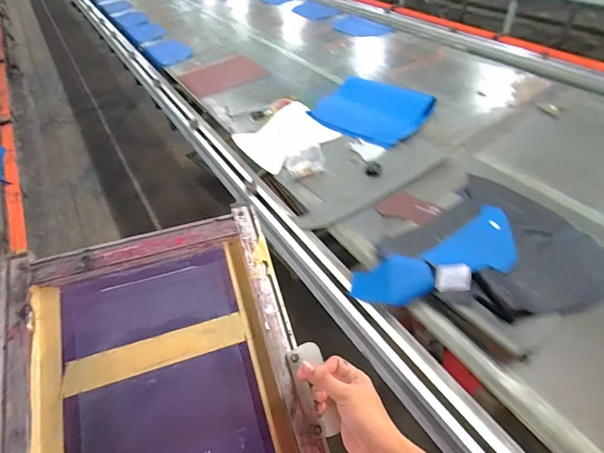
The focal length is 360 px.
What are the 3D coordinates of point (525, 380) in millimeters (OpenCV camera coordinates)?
(427, 293, 684)

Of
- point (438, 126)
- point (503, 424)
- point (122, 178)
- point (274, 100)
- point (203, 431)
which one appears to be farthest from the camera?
point (122, 178)

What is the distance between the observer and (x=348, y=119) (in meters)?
1.31

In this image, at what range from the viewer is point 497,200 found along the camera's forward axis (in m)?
0.96

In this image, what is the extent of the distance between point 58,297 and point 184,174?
6.168 feet

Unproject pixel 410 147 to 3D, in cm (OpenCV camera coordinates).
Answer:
(35.9, -26.1, 118.4)

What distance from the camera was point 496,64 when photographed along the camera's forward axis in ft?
5.12

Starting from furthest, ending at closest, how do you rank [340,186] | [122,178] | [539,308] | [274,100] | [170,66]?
[122,178], [170,66], [274,100], [340,186], [539,308]

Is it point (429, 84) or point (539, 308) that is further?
point (429, 84)

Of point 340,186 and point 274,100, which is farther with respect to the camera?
point 274,100

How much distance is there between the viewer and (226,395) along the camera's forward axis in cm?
51.9

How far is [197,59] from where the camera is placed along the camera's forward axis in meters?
1.83

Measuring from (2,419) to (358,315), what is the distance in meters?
0.61

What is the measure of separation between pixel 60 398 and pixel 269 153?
0.92 m

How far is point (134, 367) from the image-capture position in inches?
20.56

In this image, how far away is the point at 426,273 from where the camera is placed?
31.51 inches

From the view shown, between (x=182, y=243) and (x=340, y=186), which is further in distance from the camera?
(x=340, y=186)

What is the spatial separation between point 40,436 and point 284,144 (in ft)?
3.33

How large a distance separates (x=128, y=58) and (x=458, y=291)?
1.90 metres

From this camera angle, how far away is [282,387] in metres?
0.51

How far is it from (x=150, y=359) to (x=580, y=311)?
2.718 ft

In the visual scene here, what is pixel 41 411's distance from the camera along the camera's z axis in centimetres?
48.2

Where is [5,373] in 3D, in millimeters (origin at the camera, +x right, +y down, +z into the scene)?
(-399, 198, 483)
